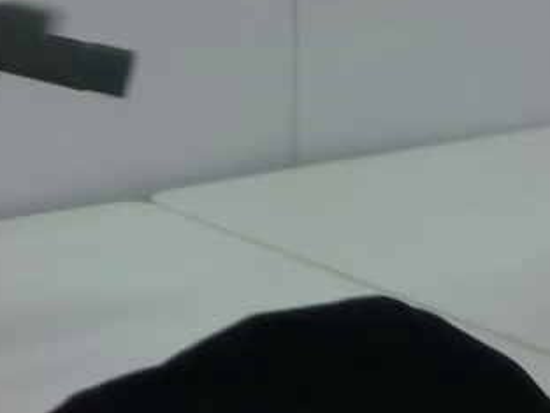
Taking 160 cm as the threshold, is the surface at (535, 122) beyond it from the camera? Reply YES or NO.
NO
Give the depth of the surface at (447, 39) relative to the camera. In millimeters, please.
1126 mm
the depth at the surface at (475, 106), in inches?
46.4 in
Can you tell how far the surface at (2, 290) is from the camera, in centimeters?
68.3 cm
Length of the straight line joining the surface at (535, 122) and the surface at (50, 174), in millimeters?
610 mm
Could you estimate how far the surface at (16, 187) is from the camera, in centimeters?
87.3 cm
